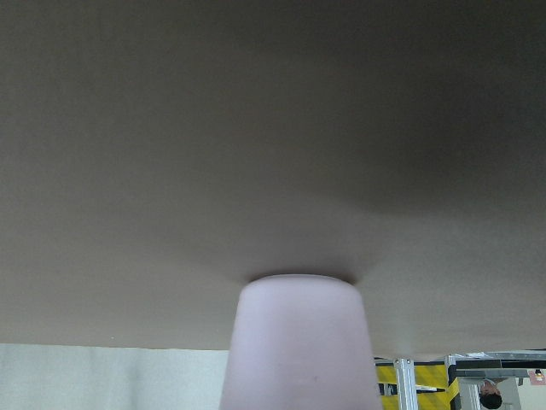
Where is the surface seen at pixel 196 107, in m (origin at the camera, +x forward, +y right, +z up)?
(0.066, -0.013, 0.017)

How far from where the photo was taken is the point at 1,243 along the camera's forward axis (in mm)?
137

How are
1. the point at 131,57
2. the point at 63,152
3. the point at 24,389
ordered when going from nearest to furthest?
the point at 131,57 → the point at 63,152 → the point at 24,389

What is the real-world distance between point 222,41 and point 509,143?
0.057 m

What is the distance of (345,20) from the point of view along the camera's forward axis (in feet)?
0.161

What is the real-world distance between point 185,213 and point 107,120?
0.044 m

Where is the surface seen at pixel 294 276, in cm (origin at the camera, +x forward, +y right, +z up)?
(17.4, 0.9, -3.0)

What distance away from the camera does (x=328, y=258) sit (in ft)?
0.501

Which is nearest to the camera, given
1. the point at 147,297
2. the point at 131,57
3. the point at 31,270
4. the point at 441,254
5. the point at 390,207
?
the point at 131,57

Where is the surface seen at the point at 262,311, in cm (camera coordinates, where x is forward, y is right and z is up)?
(16.7, -0.5, -4.4)

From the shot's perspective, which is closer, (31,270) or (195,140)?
(195,140)

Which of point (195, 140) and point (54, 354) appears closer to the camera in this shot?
point (195, 140)

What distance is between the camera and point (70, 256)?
0.153 metres

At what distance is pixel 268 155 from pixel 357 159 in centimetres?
1.8

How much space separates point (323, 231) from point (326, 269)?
0.051 metres

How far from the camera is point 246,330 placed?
167 mm

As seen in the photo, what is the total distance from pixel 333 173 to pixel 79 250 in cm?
10.5

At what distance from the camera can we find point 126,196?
9.9 centimetres

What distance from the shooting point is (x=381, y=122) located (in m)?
0.069

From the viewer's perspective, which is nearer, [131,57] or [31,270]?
[131,57]

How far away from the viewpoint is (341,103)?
0.064 m

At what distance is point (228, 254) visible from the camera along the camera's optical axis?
0.147 meters

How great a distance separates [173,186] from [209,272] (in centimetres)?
8.9
